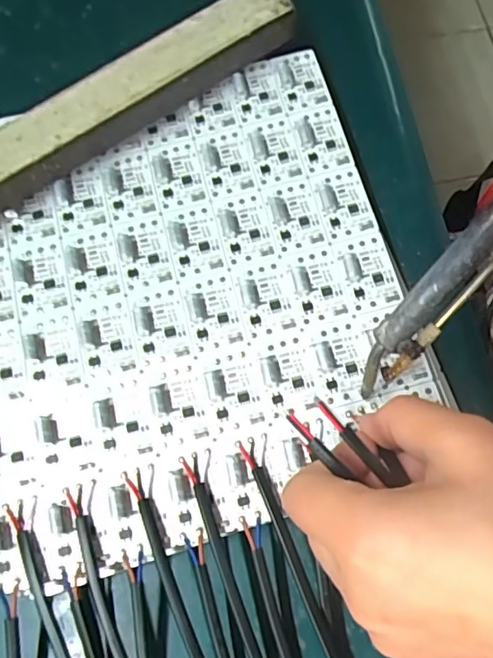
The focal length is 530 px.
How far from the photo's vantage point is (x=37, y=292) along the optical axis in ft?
0.894

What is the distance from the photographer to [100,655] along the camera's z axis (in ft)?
0.692

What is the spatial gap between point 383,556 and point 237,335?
0.132 metres

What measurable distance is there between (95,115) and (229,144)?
0.216 ft

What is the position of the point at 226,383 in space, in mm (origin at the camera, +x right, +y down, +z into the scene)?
(-9, 26, 246)

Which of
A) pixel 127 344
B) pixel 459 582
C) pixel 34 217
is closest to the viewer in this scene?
pixel 459 582

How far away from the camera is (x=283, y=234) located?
27.4 centimetres

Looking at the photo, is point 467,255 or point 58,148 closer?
point 467,255

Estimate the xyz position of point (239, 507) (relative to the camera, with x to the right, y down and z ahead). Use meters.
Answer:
(-0.003, 0.076, 0.223)

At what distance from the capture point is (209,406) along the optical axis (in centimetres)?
24.2

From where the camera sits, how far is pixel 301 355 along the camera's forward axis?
0.248 meters

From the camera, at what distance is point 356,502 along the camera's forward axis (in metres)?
0.162

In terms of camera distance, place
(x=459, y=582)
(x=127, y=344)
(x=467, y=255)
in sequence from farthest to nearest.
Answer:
(x=127, y=344)
(x=467, y=255)
(x=459, y=582)

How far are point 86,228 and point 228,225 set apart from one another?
0.072 metres

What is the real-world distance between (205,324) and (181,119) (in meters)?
0.120

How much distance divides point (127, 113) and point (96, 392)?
5.49 inches

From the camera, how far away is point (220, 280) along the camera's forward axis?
267 mm

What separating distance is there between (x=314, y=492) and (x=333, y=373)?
0.257 feet

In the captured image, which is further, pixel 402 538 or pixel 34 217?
pixel 34 217

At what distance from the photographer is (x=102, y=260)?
0.277 meters

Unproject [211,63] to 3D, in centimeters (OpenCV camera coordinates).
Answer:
(-1.7, -13.3, 29.6)

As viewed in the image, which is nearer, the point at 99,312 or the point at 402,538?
the point at 402,538

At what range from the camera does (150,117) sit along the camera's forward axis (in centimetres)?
29.7
